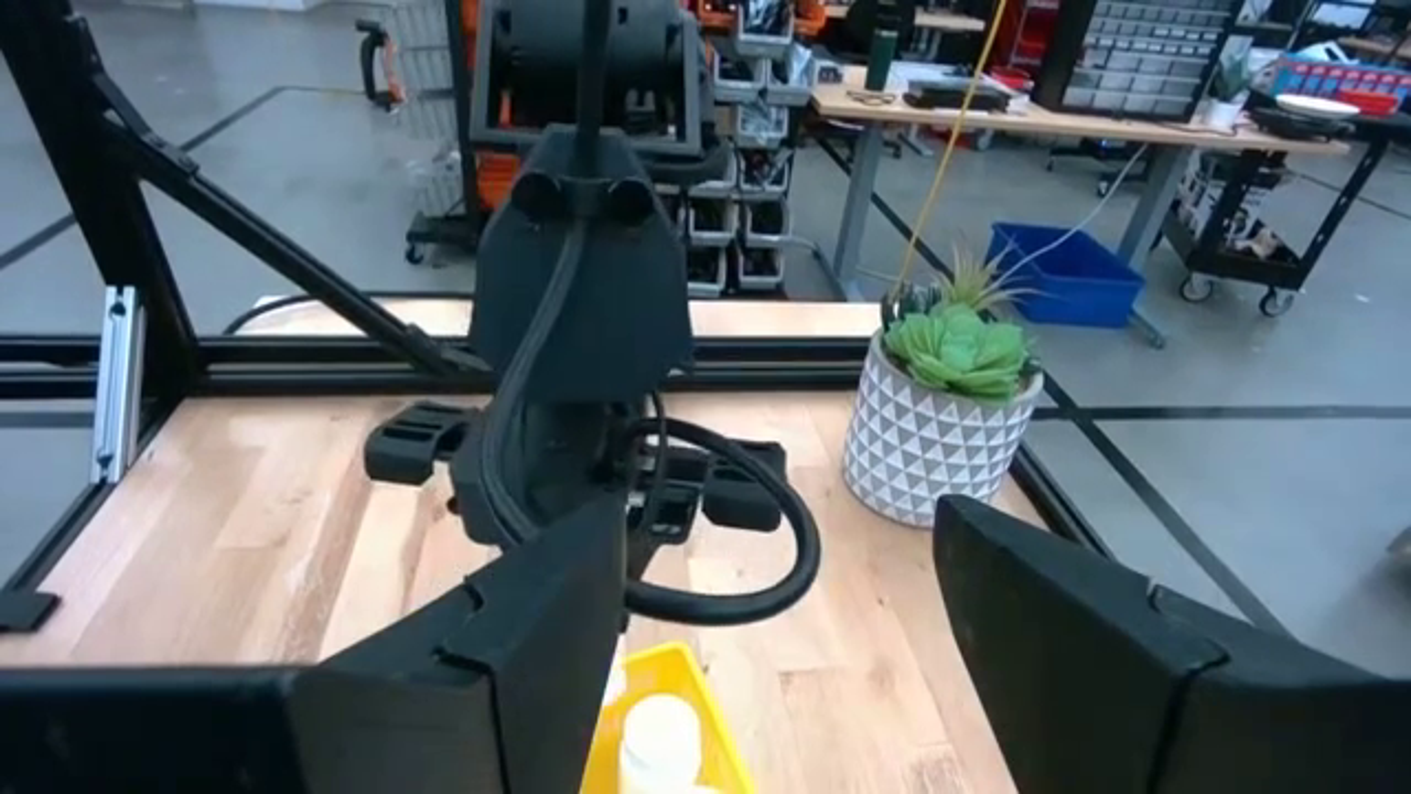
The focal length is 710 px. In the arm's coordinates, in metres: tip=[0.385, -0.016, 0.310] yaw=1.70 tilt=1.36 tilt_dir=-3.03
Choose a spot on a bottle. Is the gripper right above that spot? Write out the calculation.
Bottle: pixel (658, 753)
Spot straight below the gripper: below the picture
Offset right in the picture ≈ -0.018 m
Offset up in the picture ≈ 0.107 m
Picture right, in the arm's axes = (cos(yaw), sin(yaw)) = (cos(1.70), sin(1.70)) = (-0.129, 0.992)
Picture up, in the arm's axes = (-sin(yaw), cos(yaw)) = (-0.992, -0.129)
Move = offset right × picture right + offset up × picture up = -0.018 × (-0.129, 0.992) + 0.107 × (-0.992, -0.129) = (-0.104, -0.032) m
Goal = tip + move = (0.385, -0.016) + (-0.104, -0.032) = (0.281, -0.048) m
Distance to move = √((-0.104)² + (-0.032)²) = 0.109 m
Lined up (within 0.02 m)? 0.109 ≥ 0.02, so no
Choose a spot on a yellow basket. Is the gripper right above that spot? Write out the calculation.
Yellow basket: pixel (664, 671)
Spot straight below the gripper: below the picture
Offset right in the picture ≈ -0.018 m
Offset up in the picture ≈ 0.185 m
Picture right, in the arm's axes = (cos(yaw), sin(yaw)) = (cos(1.70), sin(1.70)) = (-0.129, 0.992)
Picture up, in the arm's axes = (-sin(yaw), cos(yaw)) = (-0.992, -0.129)
Move = offset right × picture right + offset up × picture up = -0.018 × (-0.129, 0.992) + 0.185 × (-0.992, -0.129) = (-0.181, -0.042) m
Goal = tip + move = (0.385, -0.016) + (-0.181, -0.042) = (0.204, -0.058) m
Distance to move = √((-0.181)² + (-0.042)²) = 0.186 m
Lined up (within 0.02 m)? 0.186 ≥ 0.02, so no
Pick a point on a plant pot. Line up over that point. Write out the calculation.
Plant pot: pixel (933, 442)
Spot straight below the gripper: below the picture
Offset right in the picture ≈ 0.164 m
Offset up in the picture ≈ 0.333 m
Picture right, in the arm's axes = (cos(yaw), sin(yaw)) = (cos(1.70), sin(1.70)) = (-0.129, 0.992)
Picture up, in the arm's axes = (-sin(yaw), cos(yaw)) = (-0.992, -0.129)
Move = offset right × picture right + offset up × picture up = 0.164 × (-0.129, 0.992) + 0.333 × (-0.992, -0.129) = (-0.351, 0.120) m
Goal = tip + move = (0.385, -0.016) + (-0.351, 0.120) = (0.034, 0.104) m
Distance to move = √((-0.351)² + 0.120²) = 0.371 m
Lined up before the move (within 0.02 m)? 0.371 ≥ 0.02, so no
